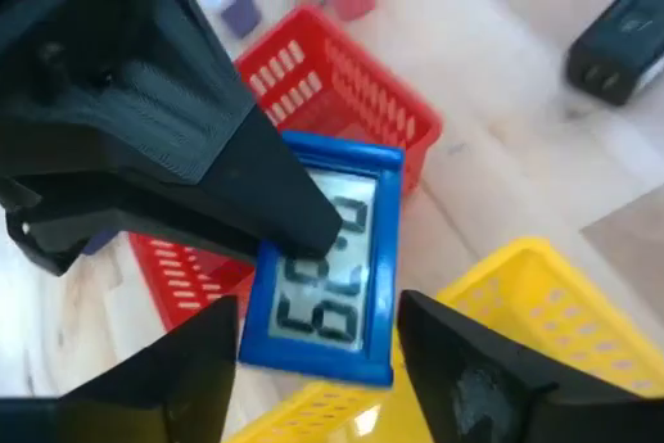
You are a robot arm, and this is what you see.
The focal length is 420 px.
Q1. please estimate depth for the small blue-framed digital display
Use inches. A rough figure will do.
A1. 4

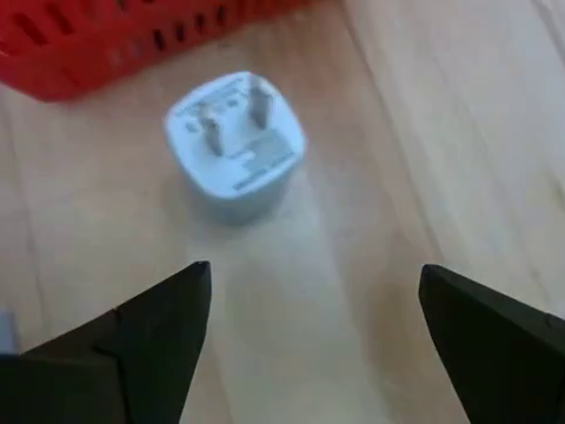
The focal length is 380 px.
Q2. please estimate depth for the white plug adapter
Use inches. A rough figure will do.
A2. 4

